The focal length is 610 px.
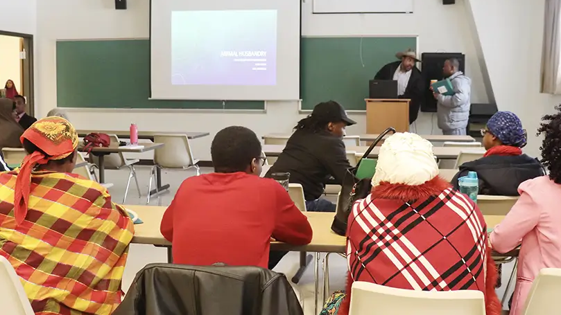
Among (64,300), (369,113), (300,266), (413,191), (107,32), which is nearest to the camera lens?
(413,191)

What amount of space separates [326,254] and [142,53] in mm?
6894

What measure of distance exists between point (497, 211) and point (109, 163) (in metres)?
5.06

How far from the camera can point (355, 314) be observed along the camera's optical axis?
1.61 metres

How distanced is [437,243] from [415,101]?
7.08m

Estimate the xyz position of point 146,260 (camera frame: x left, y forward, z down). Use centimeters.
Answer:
(97, 443, 75)

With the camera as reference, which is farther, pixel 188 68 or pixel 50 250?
pixel 188 68

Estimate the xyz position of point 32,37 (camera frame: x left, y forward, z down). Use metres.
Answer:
(4.04, 9.97, -1.97)

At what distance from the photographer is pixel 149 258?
14.7ft

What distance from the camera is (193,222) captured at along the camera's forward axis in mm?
2102

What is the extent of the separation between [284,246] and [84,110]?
8351mm

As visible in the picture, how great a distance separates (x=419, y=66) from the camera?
8.74m

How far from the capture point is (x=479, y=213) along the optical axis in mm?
1762

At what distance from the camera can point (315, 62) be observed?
357 inches

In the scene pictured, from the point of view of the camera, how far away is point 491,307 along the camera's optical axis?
1.76m

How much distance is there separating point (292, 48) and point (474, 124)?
280 cm

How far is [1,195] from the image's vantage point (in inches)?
83.4

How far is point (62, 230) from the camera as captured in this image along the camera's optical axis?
6.99 ft

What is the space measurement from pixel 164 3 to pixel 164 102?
153 centimetres

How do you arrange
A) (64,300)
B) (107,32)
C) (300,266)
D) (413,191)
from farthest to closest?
(107,32) > (300,266) > (64,300) > (413,191)

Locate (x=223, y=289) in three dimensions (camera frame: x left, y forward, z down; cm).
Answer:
(14, 148, 32)

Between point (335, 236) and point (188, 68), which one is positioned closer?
point (335, 236)

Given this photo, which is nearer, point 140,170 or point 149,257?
point 149,257
